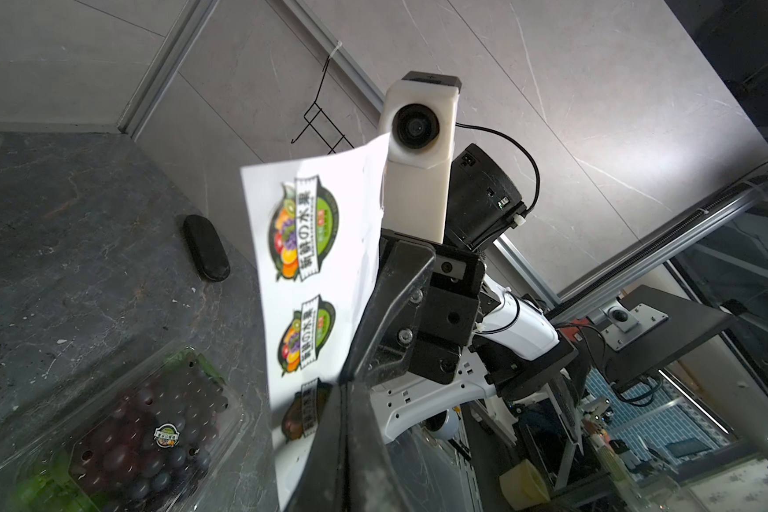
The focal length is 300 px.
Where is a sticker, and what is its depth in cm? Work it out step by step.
Position in the image: (305, 217)
Edges: (301, 279), (305, 178)
Size in the image = √((305 - 301)² + (279 - 178)²) = 101 px
Physical size ≈ 2.3 cm
Distance = focal length × physical size / size in the image = 300 × 2.3 / 101 = 6.8 cm
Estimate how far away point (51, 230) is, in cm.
44.4
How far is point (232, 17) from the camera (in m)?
0.66
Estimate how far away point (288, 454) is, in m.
0.09
